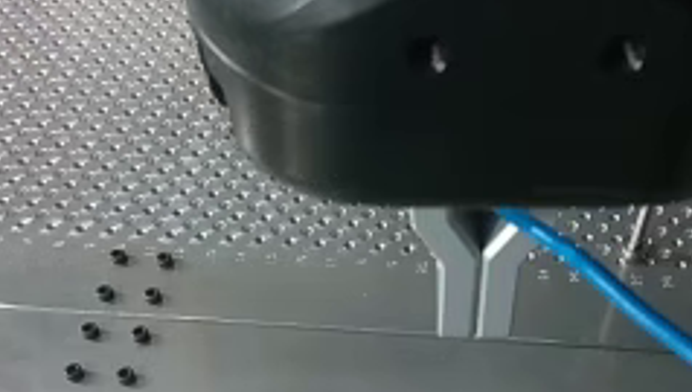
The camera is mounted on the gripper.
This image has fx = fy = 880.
Operator: If I'm looking through this camera, how far away is the surface at x=27, y=225? Answer in cm.
Robot: 61.1
Operator: Any idea how far the surface at x=676, y=222 is from the surface at x=341, y=251? Answer in cm.
Robot: 23.0
Operator: Straight-line distance, the surface at x=111, y=146 to the surface at x=77, y=175? Answer in cm.
Robot: 3.6
Operator: I want to know how far the surface at x=559, y=297 is from the surface at x=27, y=225. Answer in cm.
Robot: 35.6
